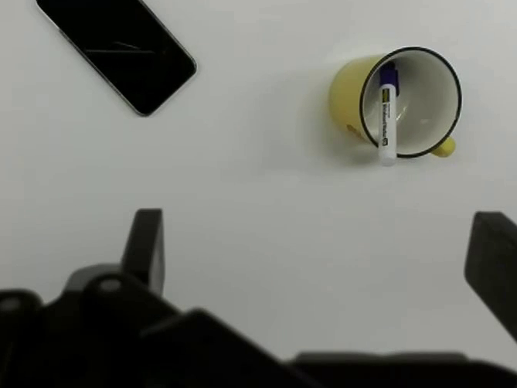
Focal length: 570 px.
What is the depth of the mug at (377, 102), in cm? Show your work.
Real span ≈ 11.7 cm
Endpoints: (329, 102), (461, 102)
Span in the image = 461 − 329 = 132 px
Distance from the camera = focal length × real span / span in the image = 570 × 11.7 / 132 = 50.5 cm
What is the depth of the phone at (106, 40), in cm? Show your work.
Real span ≈ 7.3 cm
Endpoints: (86, 59), (145, 5)
Span in the image = √((145 − 86)² + (59 − 5)²) = 80 px
Distance from the camera = focal length × real span / span in the image = 570 × 7.3 / 80 = 52.0 cm
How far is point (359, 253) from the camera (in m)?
0.603
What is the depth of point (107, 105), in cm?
53.4
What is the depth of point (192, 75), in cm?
54.1
